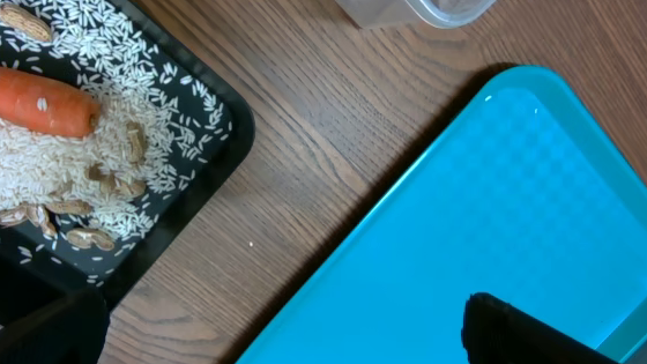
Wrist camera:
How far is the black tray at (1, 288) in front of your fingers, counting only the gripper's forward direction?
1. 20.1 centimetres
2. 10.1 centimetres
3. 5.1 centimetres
2.
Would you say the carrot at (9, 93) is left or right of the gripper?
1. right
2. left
2.
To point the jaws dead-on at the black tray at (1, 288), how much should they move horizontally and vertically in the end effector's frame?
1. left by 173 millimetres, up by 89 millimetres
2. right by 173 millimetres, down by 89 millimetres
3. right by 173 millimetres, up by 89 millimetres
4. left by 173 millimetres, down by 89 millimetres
4.
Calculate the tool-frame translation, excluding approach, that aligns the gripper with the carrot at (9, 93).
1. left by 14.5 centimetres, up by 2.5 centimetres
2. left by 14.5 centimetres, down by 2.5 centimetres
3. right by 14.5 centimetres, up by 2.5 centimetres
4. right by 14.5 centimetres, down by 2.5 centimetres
1.
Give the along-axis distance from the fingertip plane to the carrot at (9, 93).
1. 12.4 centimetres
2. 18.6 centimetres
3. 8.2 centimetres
1.
